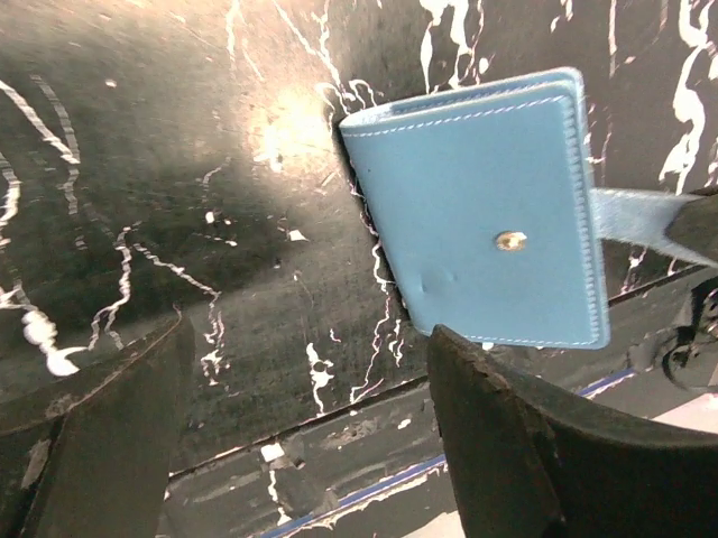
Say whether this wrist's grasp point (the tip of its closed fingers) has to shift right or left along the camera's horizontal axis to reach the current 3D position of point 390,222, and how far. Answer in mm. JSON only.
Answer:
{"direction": "right", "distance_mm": 28}

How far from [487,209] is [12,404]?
0.477 ft

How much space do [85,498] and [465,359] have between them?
0.083 m

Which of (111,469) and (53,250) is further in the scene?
(53,250)

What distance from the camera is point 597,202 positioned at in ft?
0.535

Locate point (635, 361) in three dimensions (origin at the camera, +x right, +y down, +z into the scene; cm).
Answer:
(18.6, 6.3, 34.3)

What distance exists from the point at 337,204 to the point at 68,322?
10.7 cm

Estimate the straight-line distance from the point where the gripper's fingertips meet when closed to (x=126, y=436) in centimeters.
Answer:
6.4

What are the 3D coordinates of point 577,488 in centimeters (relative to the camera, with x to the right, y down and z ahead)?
(3.0, 3.0, 6.9)

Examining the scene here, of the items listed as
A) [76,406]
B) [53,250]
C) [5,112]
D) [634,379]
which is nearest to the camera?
[76,406]

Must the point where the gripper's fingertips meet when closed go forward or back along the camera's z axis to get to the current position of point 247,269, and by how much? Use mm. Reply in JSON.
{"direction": "forward", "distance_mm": 36}

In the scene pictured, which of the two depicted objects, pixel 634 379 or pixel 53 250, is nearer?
pixel 53 250

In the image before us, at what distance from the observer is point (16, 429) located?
6.3 cm

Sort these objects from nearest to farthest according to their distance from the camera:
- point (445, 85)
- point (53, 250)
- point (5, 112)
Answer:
point (5, 112), point (53, 250), point (445, 85)

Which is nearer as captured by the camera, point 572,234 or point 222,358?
point 572,234

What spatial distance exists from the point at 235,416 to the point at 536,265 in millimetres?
140

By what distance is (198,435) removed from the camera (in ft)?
0.681

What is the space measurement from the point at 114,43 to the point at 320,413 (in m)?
0.177

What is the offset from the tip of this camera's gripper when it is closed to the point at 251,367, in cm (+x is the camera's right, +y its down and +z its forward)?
(-3.0, 2.3, 5.7)

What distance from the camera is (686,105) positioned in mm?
256

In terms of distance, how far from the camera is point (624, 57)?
0.736 feet

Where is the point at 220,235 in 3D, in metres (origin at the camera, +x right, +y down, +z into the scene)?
(-0.051, -0.012, 0.174)

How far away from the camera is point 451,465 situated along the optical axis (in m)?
0.128

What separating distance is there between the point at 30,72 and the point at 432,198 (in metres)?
0.132

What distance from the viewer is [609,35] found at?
21.5 centimetres

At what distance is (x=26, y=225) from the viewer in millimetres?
144

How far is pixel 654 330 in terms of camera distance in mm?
339
